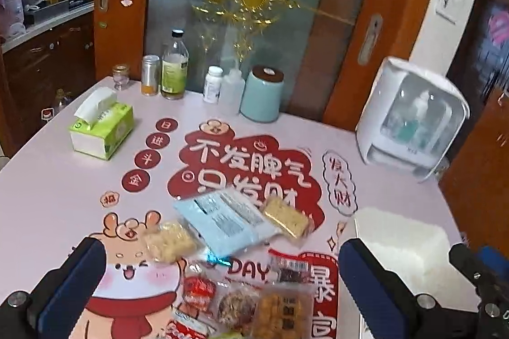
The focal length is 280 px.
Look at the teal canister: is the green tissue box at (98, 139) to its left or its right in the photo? left
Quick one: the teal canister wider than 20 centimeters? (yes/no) no
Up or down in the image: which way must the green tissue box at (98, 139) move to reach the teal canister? up
